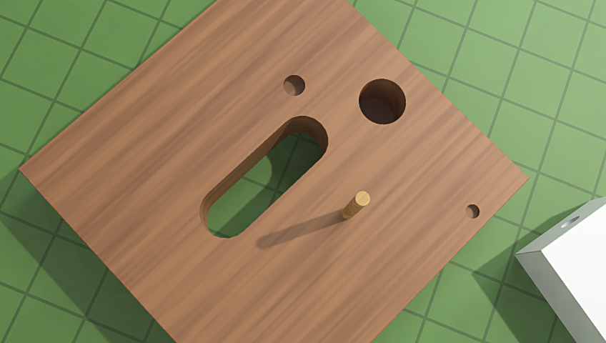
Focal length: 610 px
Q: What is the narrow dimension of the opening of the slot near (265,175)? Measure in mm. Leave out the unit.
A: 30
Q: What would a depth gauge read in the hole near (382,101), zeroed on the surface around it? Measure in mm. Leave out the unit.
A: 37
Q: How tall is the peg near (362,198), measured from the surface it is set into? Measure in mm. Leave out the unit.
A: 58
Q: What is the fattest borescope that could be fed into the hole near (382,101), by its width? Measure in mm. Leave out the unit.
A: 29
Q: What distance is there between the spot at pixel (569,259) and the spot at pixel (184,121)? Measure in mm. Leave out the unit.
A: 240
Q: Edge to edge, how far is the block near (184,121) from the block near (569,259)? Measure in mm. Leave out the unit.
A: 33
